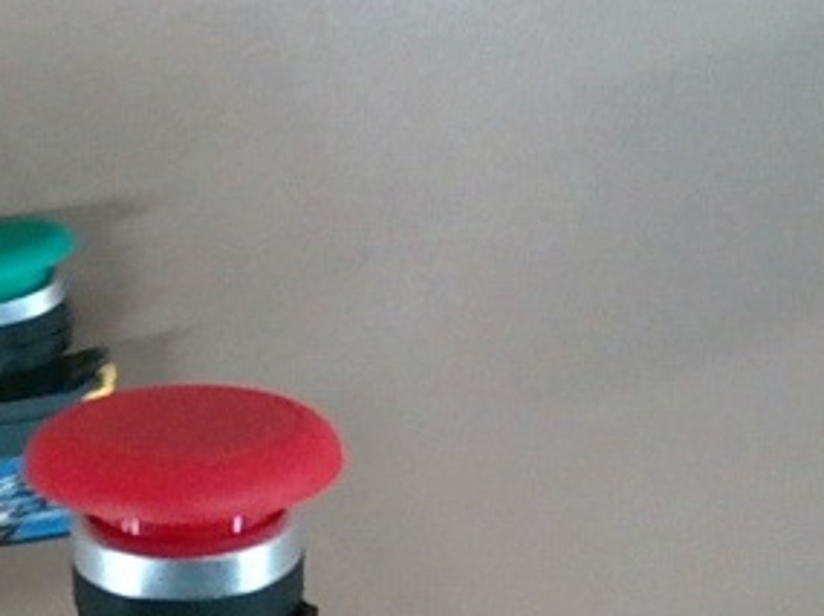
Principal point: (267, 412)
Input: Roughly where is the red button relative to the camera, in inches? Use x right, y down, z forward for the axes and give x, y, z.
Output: -0.4, 0.3, 5.4
